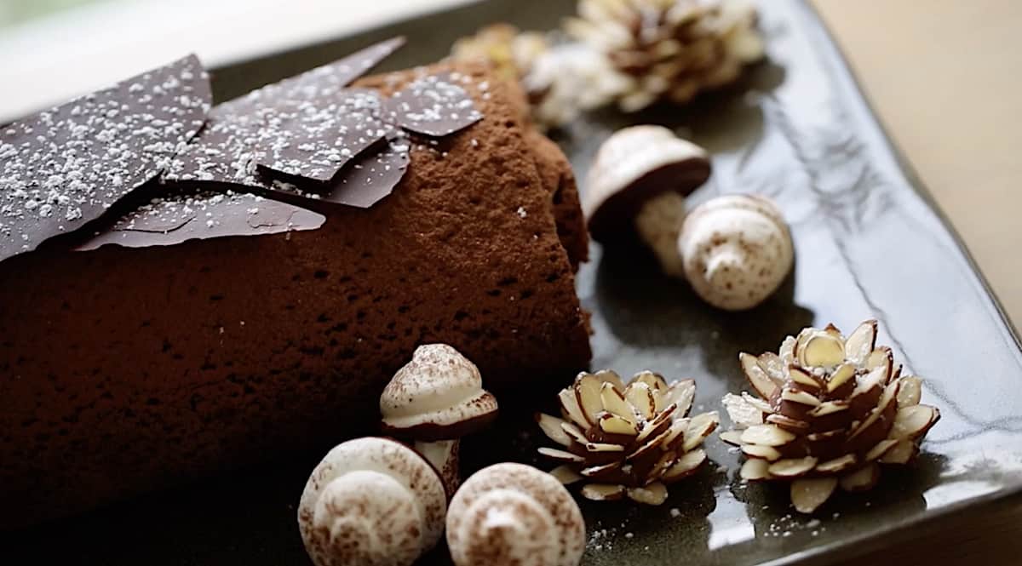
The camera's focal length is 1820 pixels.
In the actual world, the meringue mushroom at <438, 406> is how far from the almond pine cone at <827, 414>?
10.0 cm.
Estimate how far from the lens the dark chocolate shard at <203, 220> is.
48.1 cm.
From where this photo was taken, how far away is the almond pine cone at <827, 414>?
45.5 cm.
